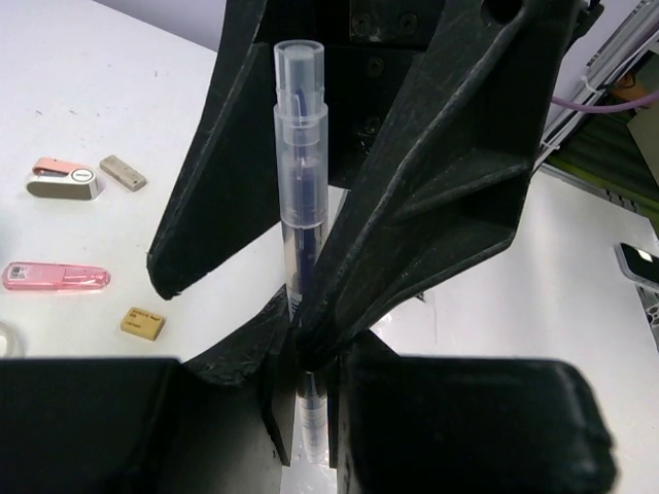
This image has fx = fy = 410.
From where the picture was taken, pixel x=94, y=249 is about 16.5 in away.
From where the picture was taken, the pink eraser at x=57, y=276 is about 15.0 in away.
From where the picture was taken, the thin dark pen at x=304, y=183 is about 3.4 in away.
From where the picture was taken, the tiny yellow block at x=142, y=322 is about 14.9 in away.
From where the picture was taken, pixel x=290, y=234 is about 3.7 in away.
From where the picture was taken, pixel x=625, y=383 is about 21.1 in away.
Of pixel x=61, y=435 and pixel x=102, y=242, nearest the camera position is pixel x=61, y=435.
